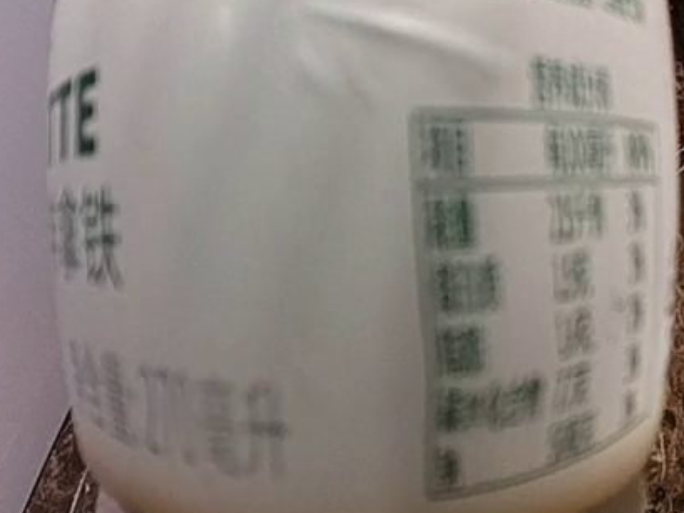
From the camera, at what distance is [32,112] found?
0.656 meters

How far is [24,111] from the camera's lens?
2.115 ft

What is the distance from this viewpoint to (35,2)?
2.128ft

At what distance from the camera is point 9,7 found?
2.017 ft

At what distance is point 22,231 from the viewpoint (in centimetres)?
64.1

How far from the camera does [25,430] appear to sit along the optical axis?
61.9cm
